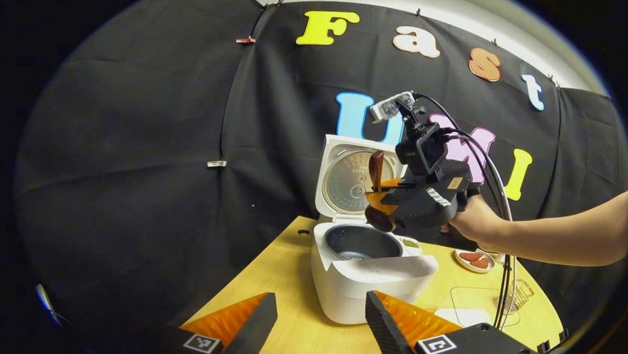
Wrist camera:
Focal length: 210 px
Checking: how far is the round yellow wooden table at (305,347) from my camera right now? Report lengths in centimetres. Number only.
26.2
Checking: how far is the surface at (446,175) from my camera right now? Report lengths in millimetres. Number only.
304
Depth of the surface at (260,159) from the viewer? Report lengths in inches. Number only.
36.9
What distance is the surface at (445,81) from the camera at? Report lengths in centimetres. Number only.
71.7
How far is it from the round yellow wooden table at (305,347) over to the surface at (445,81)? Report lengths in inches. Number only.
45.5
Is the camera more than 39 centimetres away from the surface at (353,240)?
yes
